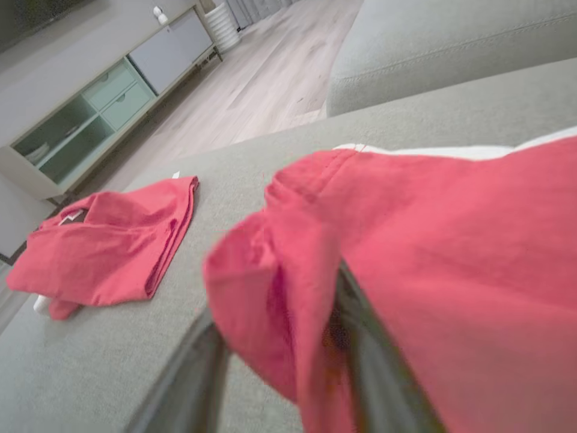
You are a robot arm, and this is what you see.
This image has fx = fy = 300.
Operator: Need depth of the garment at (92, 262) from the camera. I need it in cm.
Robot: 30 cm.
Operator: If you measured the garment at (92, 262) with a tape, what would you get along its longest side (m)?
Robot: 0.19 m.
